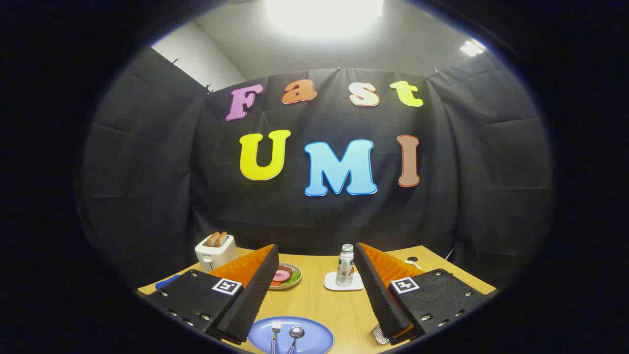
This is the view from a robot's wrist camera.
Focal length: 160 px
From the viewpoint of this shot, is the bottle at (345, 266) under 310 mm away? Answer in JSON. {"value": false}
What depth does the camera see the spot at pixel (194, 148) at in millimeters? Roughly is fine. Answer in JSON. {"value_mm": 915}
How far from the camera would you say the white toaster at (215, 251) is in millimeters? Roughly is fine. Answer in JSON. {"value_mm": 428}
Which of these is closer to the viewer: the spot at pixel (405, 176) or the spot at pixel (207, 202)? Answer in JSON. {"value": "spot at pixel (405, 176)"}
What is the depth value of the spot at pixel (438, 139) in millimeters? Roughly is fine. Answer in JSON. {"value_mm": 729}
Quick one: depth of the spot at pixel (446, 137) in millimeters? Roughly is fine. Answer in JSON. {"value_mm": 721}
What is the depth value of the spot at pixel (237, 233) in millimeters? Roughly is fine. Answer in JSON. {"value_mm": 842}
